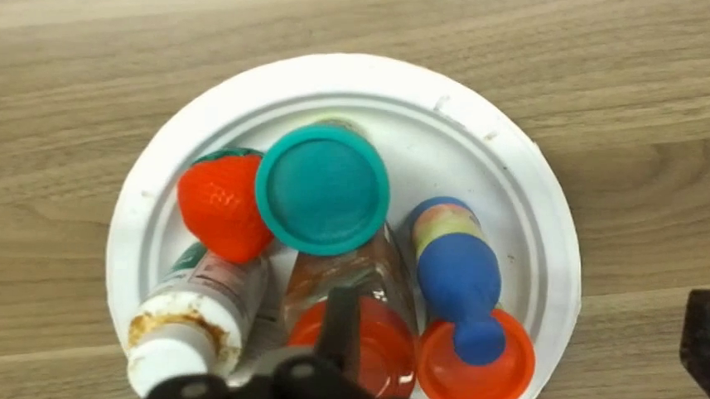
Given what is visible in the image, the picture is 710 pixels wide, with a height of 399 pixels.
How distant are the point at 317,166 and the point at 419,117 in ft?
0.20

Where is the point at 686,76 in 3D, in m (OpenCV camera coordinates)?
(0.152, -0.057, 0.270)

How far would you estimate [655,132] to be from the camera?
0.909ft

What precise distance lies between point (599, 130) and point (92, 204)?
238mm

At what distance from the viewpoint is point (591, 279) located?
29.9cm

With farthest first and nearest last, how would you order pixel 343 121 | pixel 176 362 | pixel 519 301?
pixel 519 301
pixel 343 121
pixel 176 362

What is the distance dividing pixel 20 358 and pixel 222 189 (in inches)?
6.23

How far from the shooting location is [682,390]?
0.32 metres

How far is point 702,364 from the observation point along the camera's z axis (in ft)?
0.46

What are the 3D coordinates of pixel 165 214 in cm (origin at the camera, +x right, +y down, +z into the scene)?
(-8.3, 0.7, 27.8)

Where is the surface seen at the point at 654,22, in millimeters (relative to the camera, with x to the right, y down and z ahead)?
(133, -79, 263)

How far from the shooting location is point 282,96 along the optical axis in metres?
0.26

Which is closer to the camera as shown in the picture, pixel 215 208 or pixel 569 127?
pixel 215 208

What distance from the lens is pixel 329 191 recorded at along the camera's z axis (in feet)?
0.76

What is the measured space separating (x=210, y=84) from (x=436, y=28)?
10.2 centimetres

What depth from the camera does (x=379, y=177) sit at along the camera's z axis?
22.8cm

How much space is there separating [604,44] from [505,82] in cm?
4.7

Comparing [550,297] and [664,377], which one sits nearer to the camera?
[550,297]

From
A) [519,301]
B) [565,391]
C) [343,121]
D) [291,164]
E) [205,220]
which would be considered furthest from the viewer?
[565,391]

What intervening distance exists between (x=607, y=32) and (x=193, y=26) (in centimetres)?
18.1

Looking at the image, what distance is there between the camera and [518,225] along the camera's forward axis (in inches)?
11.03

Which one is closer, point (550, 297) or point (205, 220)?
point (205, 220)

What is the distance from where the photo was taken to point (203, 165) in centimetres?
25.3
